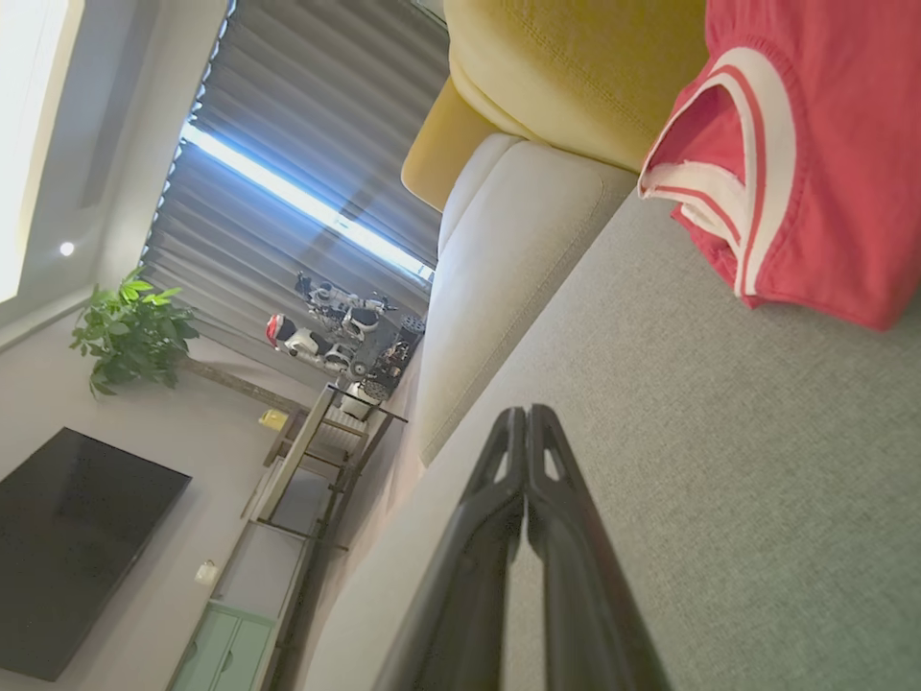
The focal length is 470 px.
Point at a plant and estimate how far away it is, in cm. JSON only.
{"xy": [134, 332], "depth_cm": 298.8}
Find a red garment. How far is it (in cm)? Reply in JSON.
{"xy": [816, 156], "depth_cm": 16.6}
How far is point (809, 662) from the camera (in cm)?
14.1
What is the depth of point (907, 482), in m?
0.14
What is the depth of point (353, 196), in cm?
356.8
